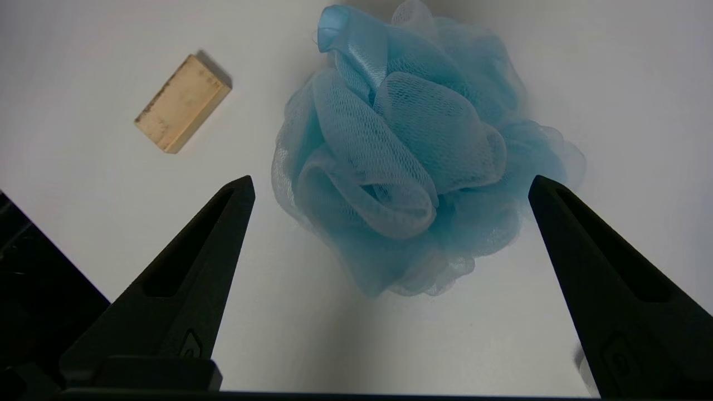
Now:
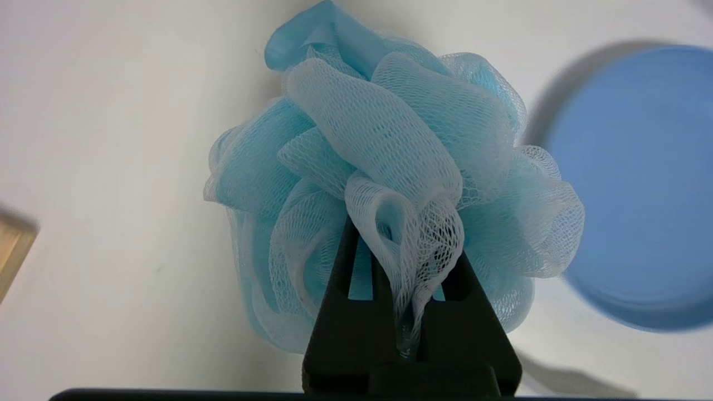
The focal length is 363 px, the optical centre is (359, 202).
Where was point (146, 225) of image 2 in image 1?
hidden
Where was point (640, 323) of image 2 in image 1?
out of view
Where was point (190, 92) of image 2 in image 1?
out of view
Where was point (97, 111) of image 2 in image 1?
out of view
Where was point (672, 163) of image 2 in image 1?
out of view
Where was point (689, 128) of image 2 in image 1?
out of view
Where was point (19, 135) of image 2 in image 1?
out of view
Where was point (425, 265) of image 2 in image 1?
moved
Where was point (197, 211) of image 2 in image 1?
hidden
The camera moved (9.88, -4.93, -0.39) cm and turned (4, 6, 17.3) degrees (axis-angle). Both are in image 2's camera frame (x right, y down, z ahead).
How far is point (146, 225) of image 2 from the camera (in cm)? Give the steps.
Match in image 1: hidden, so can't triangulate
Depth ~ 25.3 cm
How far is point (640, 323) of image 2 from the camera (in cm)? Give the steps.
Match in image 1: out of view, so can't triangulate
Depth ~ 27.2 cm
